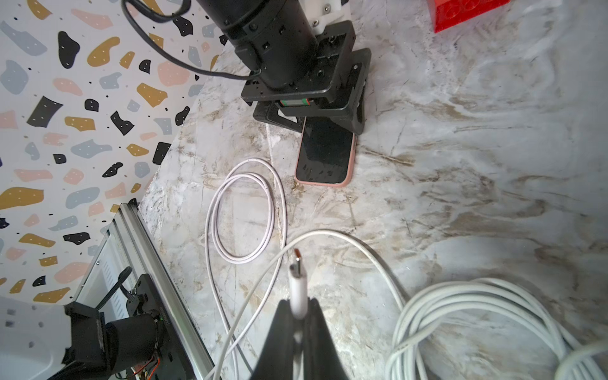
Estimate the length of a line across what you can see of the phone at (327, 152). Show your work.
True span ≈ 7.0 cm
Edge pixels: (300, 149), (355, 156)
Span in pixels = √((355 − 300)² + (156 − 149)²) = 55 px
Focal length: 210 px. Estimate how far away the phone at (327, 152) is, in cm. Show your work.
Depth = focal length × true span / span in pixels = 210 × 7.0 / 55 = 26.7 cm
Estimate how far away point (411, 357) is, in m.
0.161
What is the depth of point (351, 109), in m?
0.174
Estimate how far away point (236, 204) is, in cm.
32.6
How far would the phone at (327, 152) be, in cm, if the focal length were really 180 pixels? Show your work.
Depth = focal length × true span / span in pixels = 180 × 7.0 / 55 = 22.9 cm
